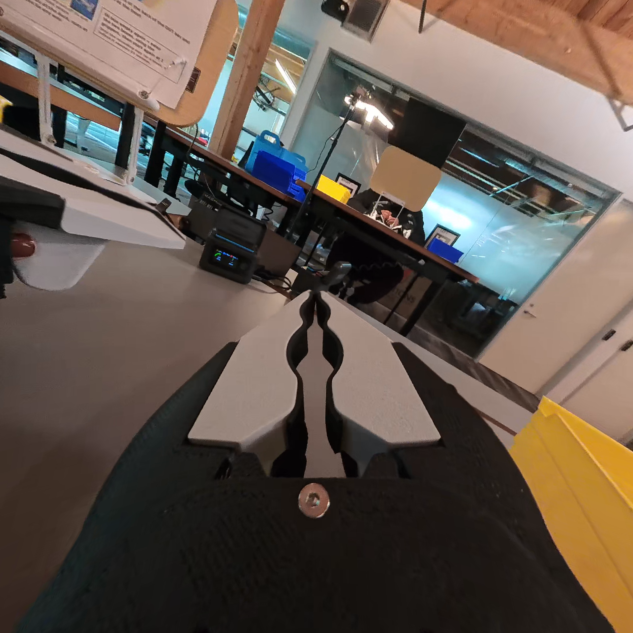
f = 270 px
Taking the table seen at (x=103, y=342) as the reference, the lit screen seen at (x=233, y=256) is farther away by 0.2 meters.
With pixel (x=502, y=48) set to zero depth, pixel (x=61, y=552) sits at -2.7 meters.
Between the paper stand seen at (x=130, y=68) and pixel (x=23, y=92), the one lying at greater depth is pixel (x=23, y=92).
